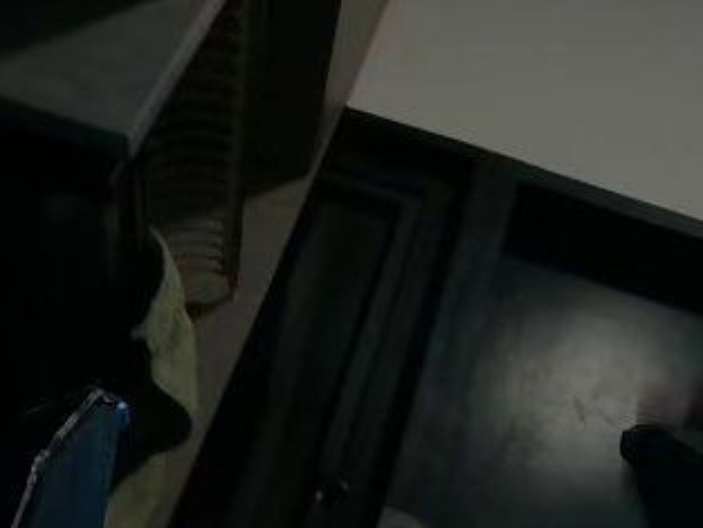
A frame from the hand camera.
From the lens, the surface at [286, 102] is about eight hundred thirty-two millimetres away.
From the lens, the surface at [122, 212] is about four hundred six millimetres away.
From the lens, the surface at [515, 284] is about nine hundred forty-four millimetres away.
